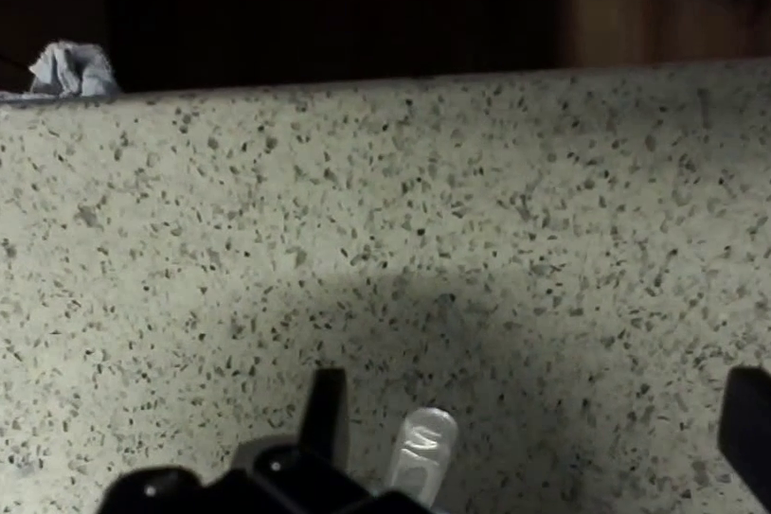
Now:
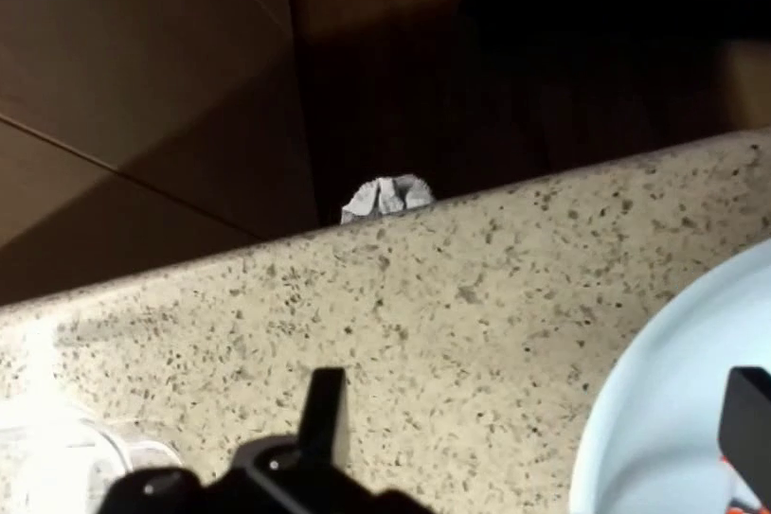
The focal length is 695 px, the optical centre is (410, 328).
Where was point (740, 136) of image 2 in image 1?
[399, 87]
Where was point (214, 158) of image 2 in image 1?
out of view
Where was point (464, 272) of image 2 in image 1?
[87, 190]
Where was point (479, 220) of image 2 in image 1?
[109, 130]
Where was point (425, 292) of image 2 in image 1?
[40, 205]
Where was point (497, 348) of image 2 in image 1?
[114, 283]
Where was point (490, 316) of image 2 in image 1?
[110, 245]
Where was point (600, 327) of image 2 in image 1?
[225, 275]
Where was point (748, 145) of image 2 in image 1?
[403, 99]
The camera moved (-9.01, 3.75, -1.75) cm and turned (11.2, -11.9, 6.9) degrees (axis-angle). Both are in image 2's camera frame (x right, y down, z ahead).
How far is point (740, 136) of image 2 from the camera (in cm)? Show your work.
Same point in image 1: (399, 87)
Lens distortion: small
With the camera's turn undone = (399, 87) rotated by (-11.2, 11.9, -6.9) degrees = (522, 223)
Shift in x = 522 − 740 = -218 px
Pixels from centre = 522 − 410 = 112 px
Depth = (focal length × move right − pixels from centre × move ahead) / shift = (695 × (-9.01) − 112 × (-1.75)) / (-218) = (-6261.95 − (-196)) / (-218) = -6065.95 / (-218) = 27.8 cm
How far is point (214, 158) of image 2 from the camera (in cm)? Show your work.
Same point in image 1: out of view, so can't triangulate
Estimated depth ≈ 86.7 cm
